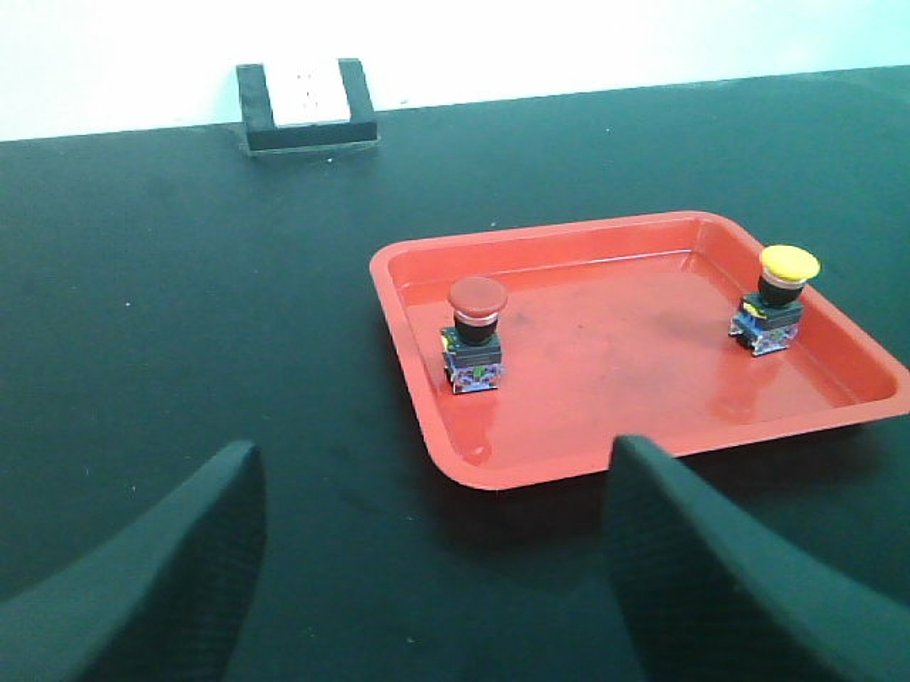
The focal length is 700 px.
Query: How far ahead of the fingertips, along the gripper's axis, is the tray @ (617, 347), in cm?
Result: Moving straight along its axis, the tool tip reaches the level of the tray @ (617, 347) after 37.7 centimeters.
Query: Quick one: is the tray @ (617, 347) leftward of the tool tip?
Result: no
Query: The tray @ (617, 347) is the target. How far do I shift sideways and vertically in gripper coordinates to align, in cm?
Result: To center the tray @ (617, 347) on the tool axis, the gripper moves 13.7 centimeters to the right and 14.7 centimeters down.
